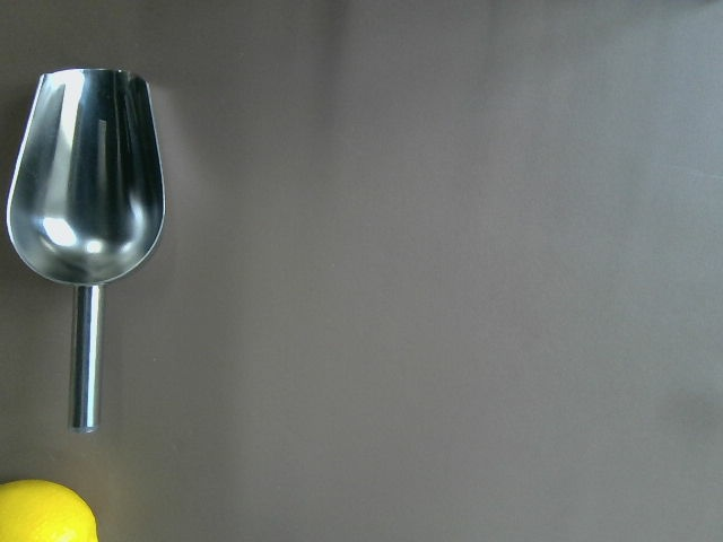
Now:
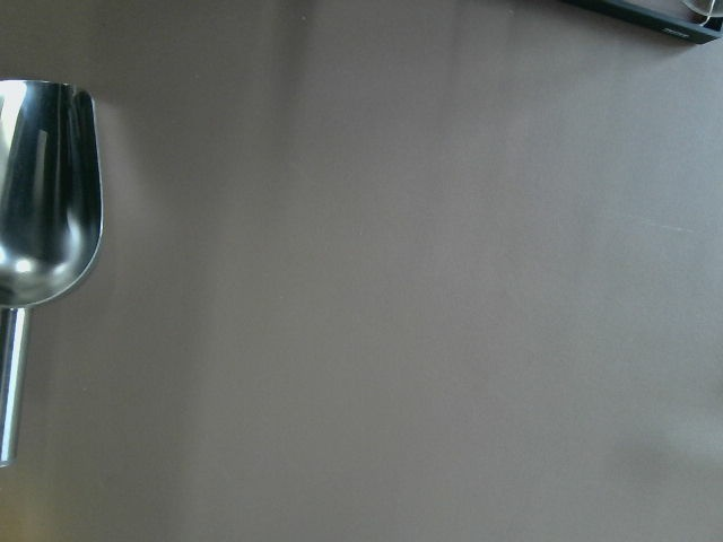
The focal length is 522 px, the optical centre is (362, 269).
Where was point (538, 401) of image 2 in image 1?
[588, 355]
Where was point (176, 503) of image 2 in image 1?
[246, 461]
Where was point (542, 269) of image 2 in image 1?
[589, 225]
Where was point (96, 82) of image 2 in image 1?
[148, 67]
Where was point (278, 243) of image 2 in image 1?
[328, 213]
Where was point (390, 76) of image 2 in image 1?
[430, 40]
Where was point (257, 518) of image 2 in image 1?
[321, 474]
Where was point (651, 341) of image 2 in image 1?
[701, 292]
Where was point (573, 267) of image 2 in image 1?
[620, 222]
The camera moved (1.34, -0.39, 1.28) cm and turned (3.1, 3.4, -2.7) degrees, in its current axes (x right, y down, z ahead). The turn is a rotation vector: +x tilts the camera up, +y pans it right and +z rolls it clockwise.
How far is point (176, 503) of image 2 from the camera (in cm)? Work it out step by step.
In image 1: (246, 461)
Lens distortion: small
Without the rotation = (246, 461) rotated by (-3.1, -3.4, 2.7) degrees = (200, 490)
Disparity in x = 200 − 176 = 24 px
Pixels from centre = 200 − 362 = -162 px
Depth = (focal length × move right − pixels from centre × move ahead) / disparity = (522 × 1.34 − (-162) × 1.28) / 24 = (699.48 − (-207.36)) / 24 = 906.84 / 24 = 37.8 cm
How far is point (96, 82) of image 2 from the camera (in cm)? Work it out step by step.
In image 1: (148, 67)
Lens distortion: small
Without the rotation = (148, 67) rotated by (-3.1, -3.4, 2.7) degrees = (125, 84)
Disparity in x = 125 − 96 = 29 px
Pixels from centre = 125 − 362 = -237 px
Depth = (focal length × move right − pixels from centre × move ahead) / disparity = (522 × 1.34 − (-237) × 1.28) / 29 = (699.48 − (-303.36)) / 29 = 1002.84 / 29 = 34.6 cm
